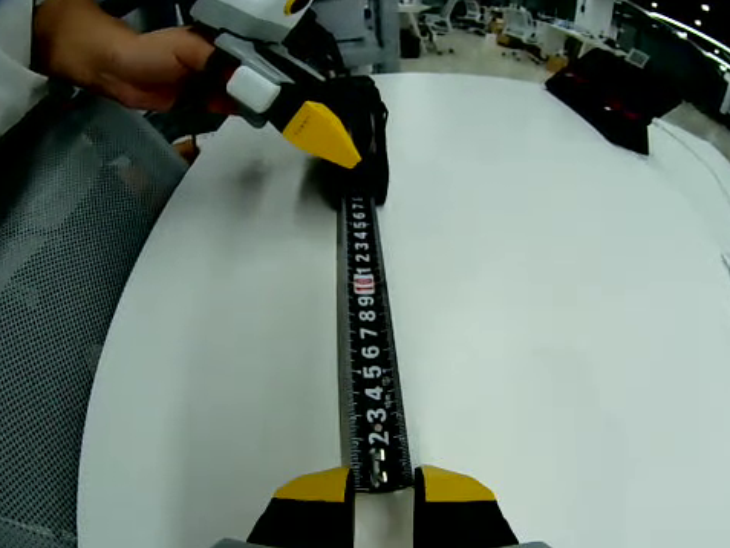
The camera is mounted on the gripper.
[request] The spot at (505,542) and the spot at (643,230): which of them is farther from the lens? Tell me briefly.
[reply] I'd go with the spot at (643,230).
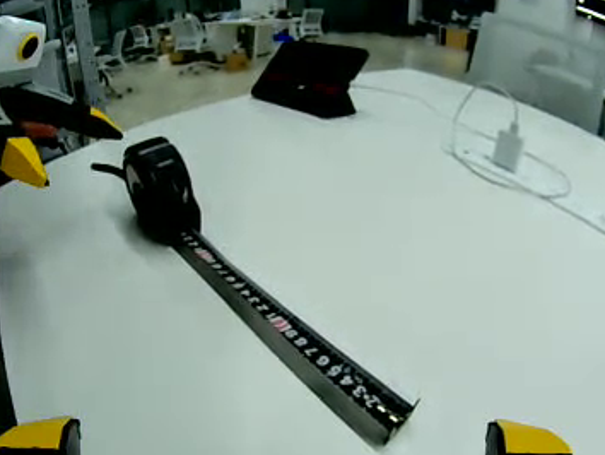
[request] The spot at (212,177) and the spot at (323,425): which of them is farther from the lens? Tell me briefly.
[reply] I'd go with the spot at (212,177).
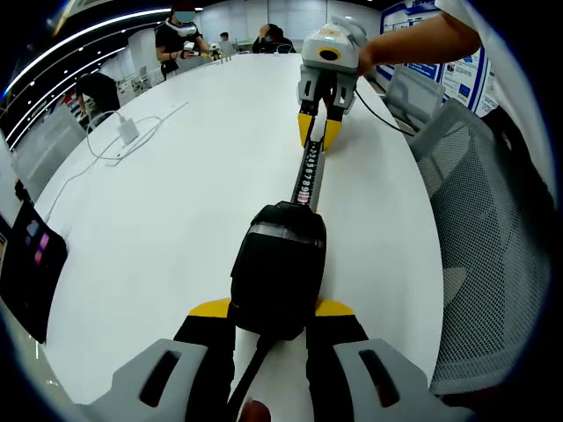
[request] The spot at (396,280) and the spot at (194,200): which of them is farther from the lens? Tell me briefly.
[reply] I'd go with the spot at (194,200).
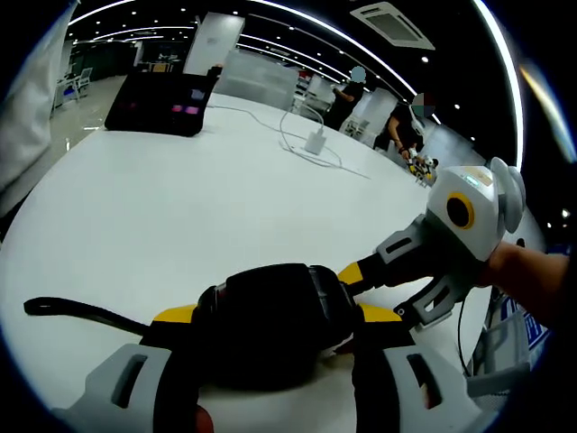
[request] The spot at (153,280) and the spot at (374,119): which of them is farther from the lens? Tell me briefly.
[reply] I'd go with the spot at (374,119).
